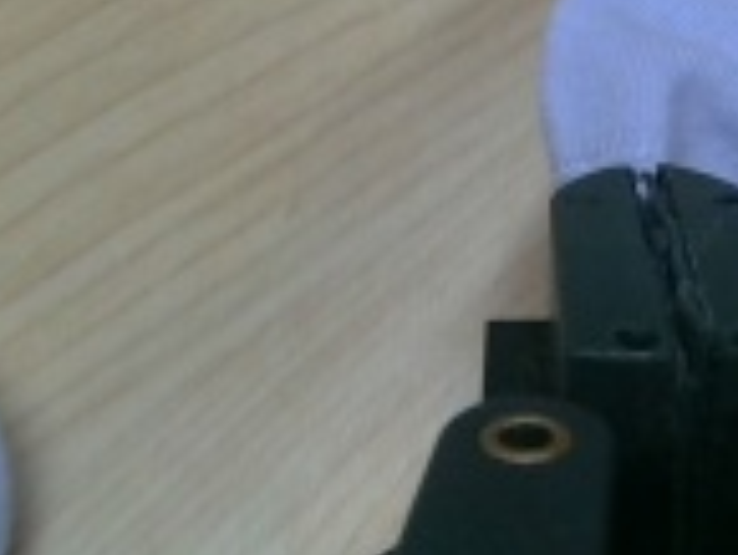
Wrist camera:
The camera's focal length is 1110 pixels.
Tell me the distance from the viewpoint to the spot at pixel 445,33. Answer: 17.9 cm
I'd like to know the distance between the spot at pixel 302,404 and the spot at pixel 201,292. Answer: 2.2 cm
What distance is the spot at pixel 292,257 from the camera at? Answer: 16.3 cm
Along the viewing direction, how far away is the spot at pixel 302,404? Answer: 15.4 cm
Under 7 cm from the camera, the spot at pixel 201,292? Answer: nope
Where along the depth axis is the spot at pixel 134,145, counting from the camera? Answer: 17.1 cm
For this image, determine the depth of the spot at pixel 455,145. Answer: 17.0 cm
